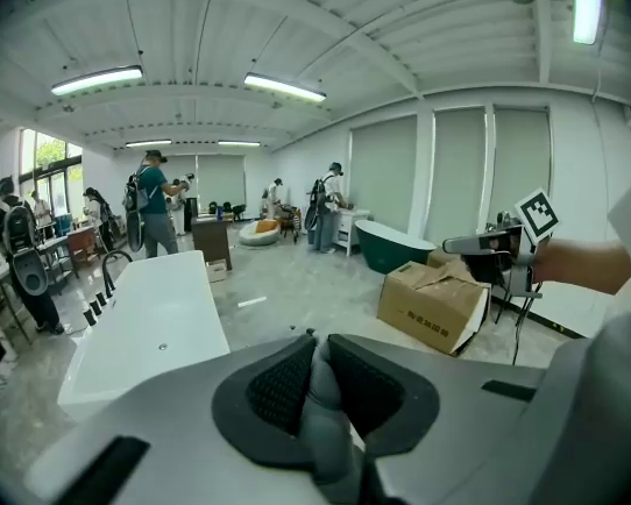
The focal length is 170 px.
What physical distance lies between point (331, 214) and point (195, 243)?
7.636ft

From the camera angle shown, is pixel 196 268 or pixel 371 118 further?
pixel 371 118

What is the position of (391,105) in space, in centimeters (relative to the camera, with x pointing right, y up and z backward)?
(141.9, 275.0, -254.9)

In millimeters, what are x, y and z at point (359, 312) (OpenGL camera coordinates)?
(452, -624, -1748)

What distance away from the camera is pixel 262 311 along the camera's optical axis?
1726mm

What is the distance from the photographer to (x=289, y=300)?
1932 mm

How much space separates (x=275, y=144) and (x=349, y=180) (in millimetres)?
3512

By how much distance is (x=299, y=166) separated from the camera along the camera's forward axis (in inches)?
196.78

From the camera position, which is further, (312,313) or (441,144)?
(441,144)

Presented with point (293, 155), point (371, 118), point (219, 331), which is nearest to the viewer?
point (219, 331)

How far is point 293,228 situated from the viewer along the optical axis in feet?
14.78

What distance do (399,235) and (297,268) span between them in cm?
168.6

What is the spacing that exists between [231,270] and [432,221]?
10.929 feet

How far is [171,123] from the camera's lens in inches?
115.56

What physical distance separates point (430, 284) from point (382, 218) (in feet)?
7.30

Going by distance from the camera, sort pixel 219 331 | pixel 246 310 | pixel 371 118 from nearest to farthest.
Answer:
pixel 219 331 < pixel 246 310 < pixel 371 118

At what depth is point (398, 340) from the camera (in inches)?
53.31

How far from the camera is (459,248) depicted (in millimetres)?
236

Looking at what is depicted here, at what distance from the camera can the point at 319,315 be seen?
1.70 metres

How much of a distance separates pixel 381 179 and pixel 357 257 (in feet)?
5.23

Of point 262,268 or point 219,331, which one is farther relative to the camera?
point 262,268

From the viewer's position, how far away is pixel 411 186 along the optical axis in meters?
2.72

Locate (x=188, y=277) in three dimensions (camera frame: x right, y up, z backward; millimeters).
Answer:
(-935, -186, -1126)
